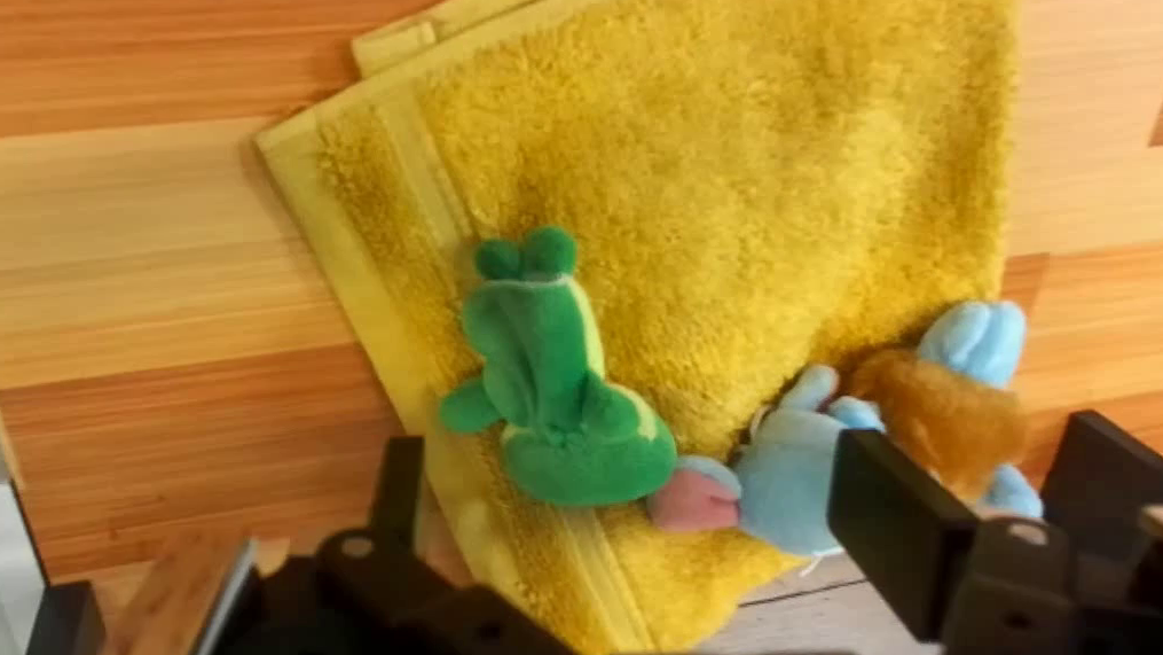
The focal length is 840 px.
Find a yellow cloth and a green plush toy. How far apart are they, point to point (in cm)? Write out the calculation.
Yellow cloth: pixel (736, 117), depth ≈ 20.4 cm
Green plush toy: pixel (588, 441), depth ≈ 19.8 cm
Gap across the image ≈ 8.6 cm
Depth gap = 20.4 - 19.8 = 0.6 cm
Total distance = √(gap across the image² + depth gap²) = √(8.6² + 0.6²) = 8.6 cm
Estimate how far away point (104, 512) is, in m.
0.227
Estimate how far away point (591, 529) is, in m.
0.239
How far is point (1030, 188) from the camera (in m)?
0.246
